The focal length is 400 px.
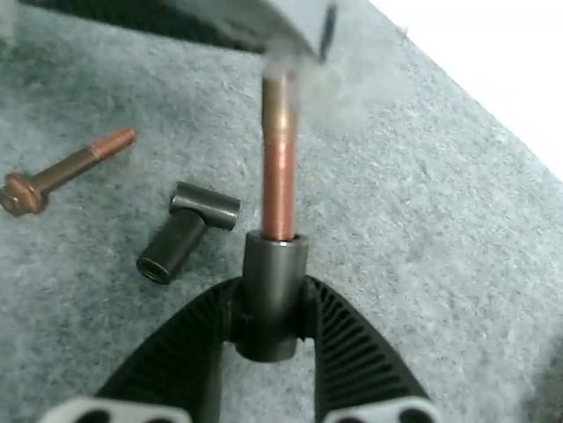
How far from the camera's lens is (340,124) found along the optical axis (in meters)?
0.305

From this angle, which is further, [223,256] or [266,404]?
[223,256]

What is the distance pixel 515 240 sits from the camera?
0.317m

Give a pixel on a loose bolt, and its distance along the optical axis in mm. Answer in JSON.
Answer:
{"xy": [62, 172], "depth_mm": 183}

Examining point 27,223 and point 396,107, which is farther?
point 396,107

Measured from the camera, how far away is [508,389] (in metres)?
0.230

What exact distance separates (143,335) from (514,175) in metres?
0.350

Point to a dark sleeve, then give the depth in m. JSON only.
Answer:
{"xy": [274, 282], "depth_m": 0.114}

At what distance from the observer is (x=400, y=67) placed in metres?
0.401

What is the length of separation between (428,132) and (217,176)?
213 millimetres

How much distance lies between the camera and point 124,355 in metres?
0.159

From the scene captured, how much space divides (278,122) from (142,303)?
108 millimetres

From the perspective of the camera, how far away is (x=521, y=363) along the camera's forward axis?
9.66 inches

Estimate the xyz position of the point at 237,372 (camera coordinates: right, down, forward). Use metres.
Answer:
(-0.024, 0.069, 0.173)

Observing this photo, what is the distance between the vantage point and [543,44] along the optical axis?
0.374 m

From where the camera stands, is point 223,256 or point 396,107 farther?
point 396,107

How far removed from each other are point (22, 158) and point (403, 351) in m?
0.213

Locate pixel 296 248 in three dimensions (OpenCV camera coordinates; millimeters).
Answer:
(1, 11, 116)

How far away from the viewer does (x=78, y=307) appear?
162 mm
